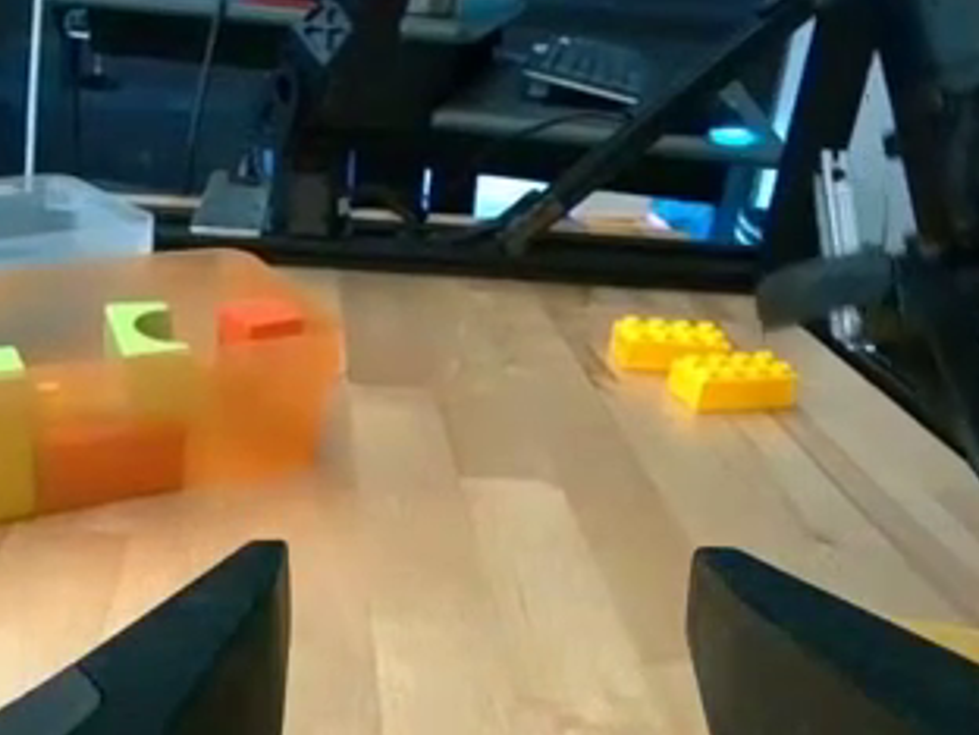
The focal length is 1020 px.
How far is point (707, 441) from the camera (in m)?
0.528
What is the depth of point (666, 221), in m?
0.973
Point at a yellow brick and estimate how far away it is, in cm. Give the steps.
Pixel: (647, 340)
Edges: (610, 342), (726, 342)
Apparent span = 726 - 610 = 116 px
Physical span: about 7.0 cm
Depth = focal length * physical span / apparent span = 1020 * 7.0 / 116 = 61.6 cm
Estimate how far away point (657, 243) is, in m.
0.792
